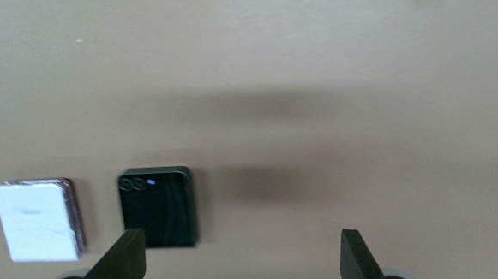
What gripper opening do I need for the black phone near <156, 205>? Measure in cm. About 7.5cm, judging by the image.
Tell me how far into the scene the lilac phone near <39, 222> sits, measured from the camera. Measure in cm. 33.3cm, roughly.
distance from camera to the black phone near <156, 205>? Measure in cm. The depth is 32.7cm.
